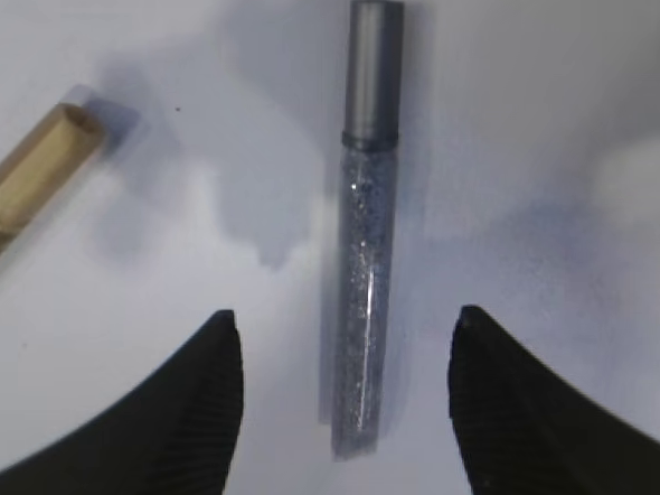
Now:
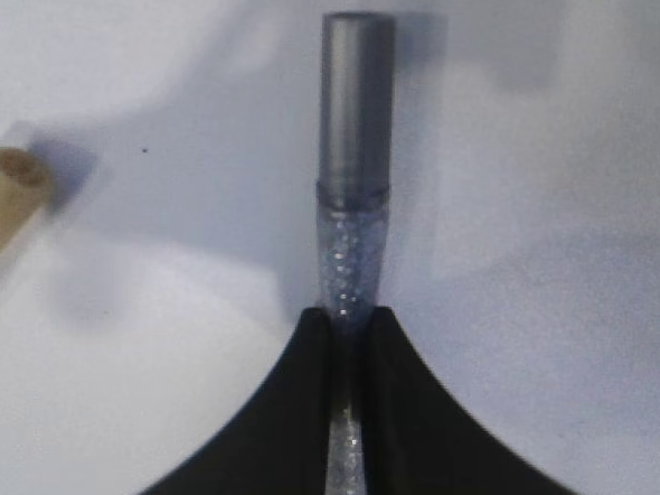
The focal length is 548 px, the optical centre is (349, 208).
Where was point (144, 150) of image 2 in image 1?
[178, 109]
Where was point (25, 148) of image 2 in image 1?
[81, 105]
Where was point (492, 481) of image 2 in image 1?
on the gripper
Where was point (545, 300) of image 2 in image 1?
[502, 237]
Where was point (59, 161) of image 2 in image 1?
[112, 115]
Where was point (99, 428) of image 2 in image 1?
[130, 350]
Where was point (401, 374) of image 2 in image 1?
on the gripper
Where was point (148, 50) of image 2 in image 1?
[188, 25]
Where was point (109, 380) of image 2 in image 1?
[141, 306]
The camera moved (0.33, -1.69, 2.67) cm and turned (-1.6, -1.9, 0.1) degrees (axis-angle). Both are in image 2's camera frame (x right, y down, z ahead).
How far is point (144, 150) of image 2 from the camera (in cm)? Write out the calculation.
Match in image 1: (178, 109)
Lens distortion: small
With the camera's turn undone = (178, 109) rotated by (1.6, 1.9, -0.1) degrees = (197, 94)
Disparity in y = 94 - 150 = -56 px
Pixels from centre = 94 - 208 = -114 px
Depth = (focal length * move down - pixels from centre * move ahead) / disparity = (548 * (-1.69) - (-114) * 2.67) / (-56) = (-926.12 - (-304.38)) / (-56) = -621.74 / (-56) = 11.1 cm
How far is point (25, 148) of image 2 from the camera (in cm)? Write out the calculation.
Match in image 1: (81, 105)
Lens distortion: small
With the camera's turn undone = (81, 105) rotated by (1.6, 1.9, -0.1) degrees = (102, 91)
Disparity in x = 102 - 25 = 77 px
Pixels from centre = 102 - 349 = -247 px
Depth = (focal length * move right - pixels from centre * move ahead) / disparity = (548 * 0.33 - (-247) * 2.67) / 77 = (180.84 - (-659.49)) / 77 = 840.33 / 77 = 10.9 cm
